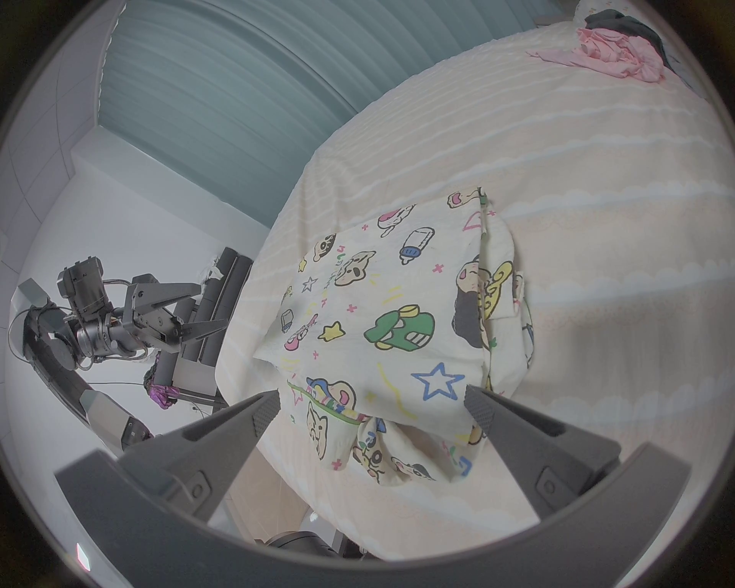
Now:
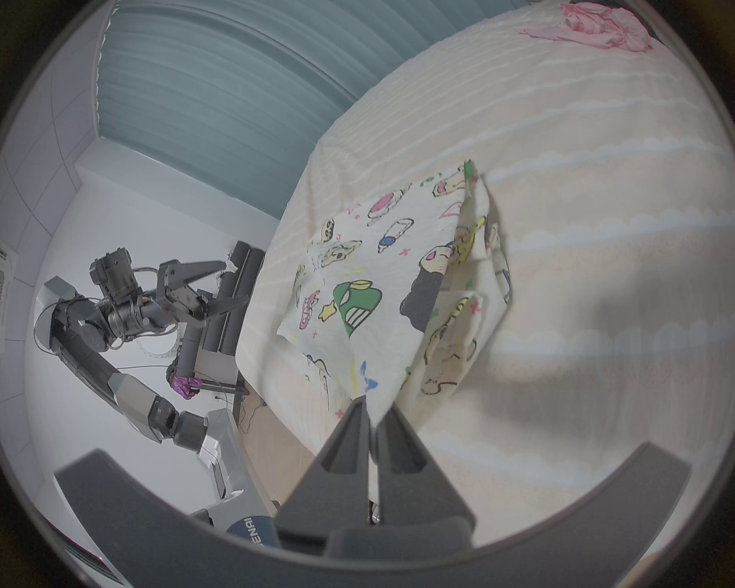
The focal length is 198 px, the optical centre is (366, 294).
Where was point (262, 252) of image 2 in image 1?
[249, 261]
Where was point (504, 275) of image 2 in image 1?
[528, 330]
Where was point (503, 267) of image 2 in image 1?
[527, 320]
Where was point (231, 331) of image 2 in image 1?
[212, 343]
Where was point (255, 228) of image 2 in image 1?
[244, 235]
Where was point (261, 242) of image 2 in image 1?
[249, 251]
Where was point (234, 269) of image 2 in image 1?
[220, 276]
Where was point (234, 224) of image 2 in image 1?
[222, 229]
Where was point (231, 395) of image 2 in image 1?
[209, 407]
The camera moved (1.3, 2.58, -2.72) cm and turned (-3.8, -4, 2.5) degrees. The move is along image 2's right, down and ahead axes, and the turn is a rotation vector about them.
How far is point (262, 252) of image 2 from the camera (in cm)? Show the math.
Match in image 1: (249, 261)
Lens distortion: too large to triangulate
Depth by eye ≈ 205.2 cm
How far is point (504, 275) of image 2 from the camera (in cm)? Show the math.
Match in image 1: (528, 330)
Lens distortion: too large to triangulate
Depth by eye ≈ 12.3 cm
